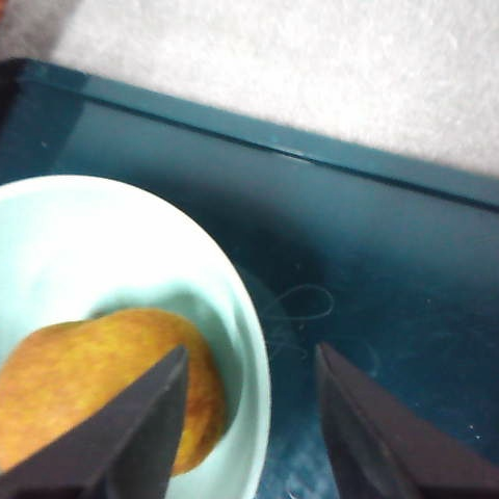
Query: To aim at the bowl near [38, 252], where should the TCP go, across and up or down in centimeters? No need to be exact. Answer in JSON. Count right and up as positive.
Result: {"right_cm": -7, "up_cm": 1}
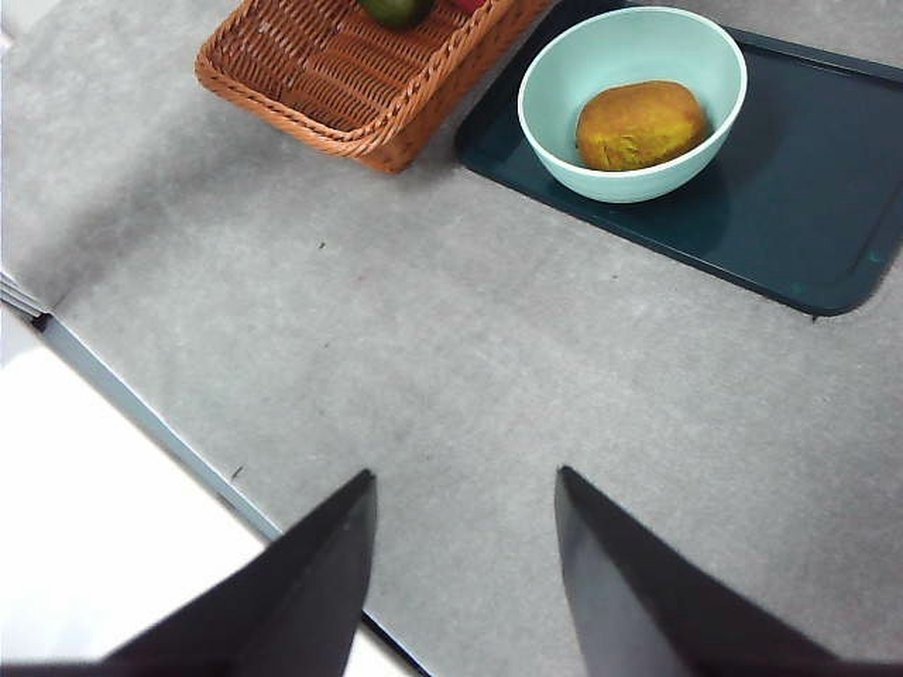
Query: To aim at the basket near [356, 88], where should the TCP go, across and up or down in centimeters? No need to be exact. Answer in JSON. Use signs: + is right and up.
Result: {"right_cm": -8, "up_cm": 7}
